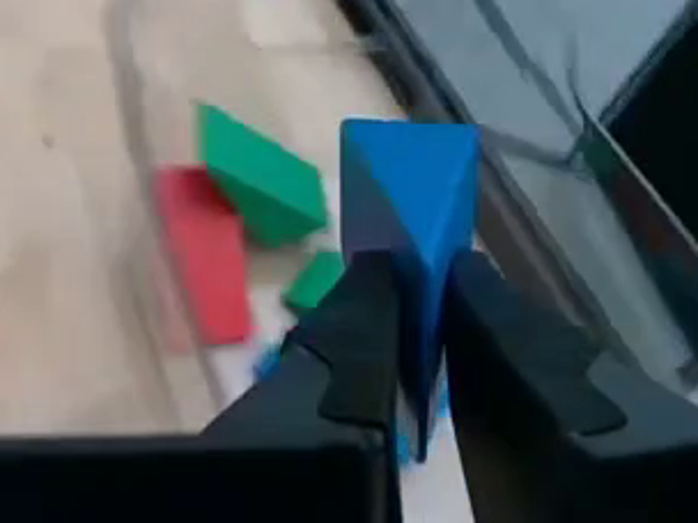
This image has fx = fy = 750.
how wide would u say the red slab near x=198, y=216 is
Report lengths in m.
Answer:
About 0.024 m.
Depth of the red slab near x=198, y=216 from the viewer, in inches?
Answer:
10.8 in from the camera.
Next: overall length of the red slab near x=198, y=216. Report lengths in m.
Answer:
Best guess, 0.064 m.
